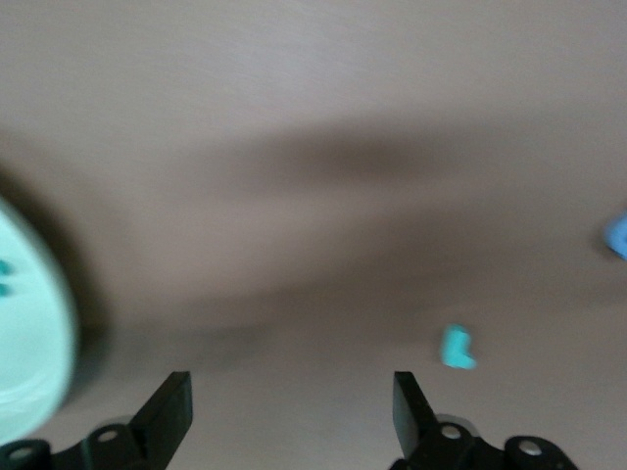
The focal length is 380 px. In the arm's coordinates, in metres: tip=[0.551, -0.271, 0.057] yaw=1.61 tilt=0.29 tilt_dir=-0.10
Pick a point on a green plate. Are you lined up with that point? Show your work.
Green plate: pixel (37, 315)
Where the gripper would land: (302, 304)
Error right in the image ≈ -0.155 m
Error up in the image ≈ -0.001 m
Image right, in the arm's axes = (cos(yaw), sin(yaw)) = (cos(1.61), sin(1.61)) = (-0.039, 0.999)
Image up, in the arm's axes = (-sin(yaw), cos(yaw)) = (-0.999, -0.039)
Move = error right × image right + error up × image up = -0.155 × (-0.039, 0.999) + (-0.001) × (-0.999, -0.039) = (0.007, -0.155) m
New position = tip + move = (0.551, -0.271) + (0.007, -0.155) = (0.558, -0.426) m
Distance to move = √(0.007² + (-0.155)²) = 0.155 m
Lined up (within 0.02 m)? 0.155 ≥ 0.02, so no
